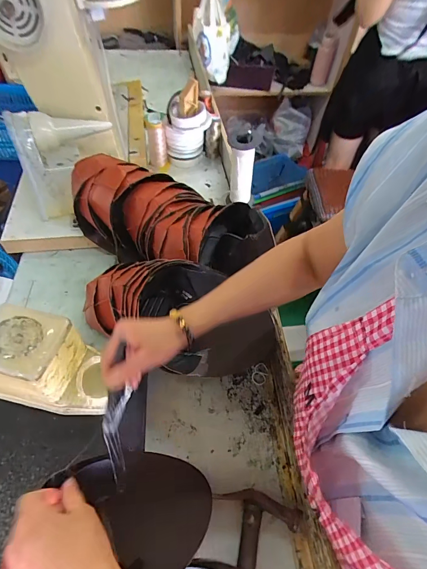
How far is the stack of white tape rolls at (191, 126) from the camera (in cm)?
82.7
